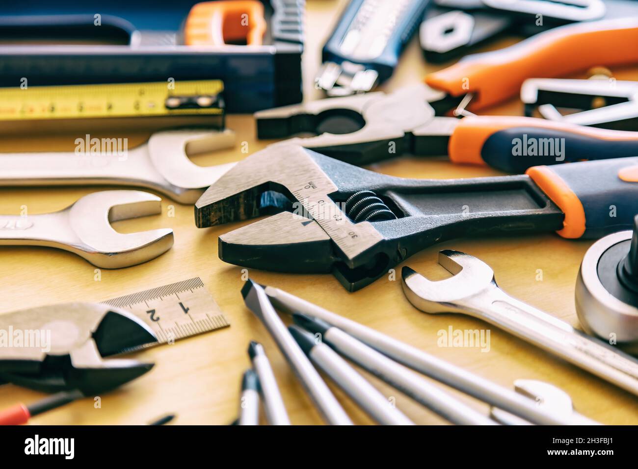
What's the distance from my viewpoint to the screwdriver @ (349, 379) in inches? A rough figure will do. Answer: 10 inches
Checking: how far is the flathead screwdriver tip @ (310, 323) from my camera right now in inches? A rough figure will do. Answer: 11 inches
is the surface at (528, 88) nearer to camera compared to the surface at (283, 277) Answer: no
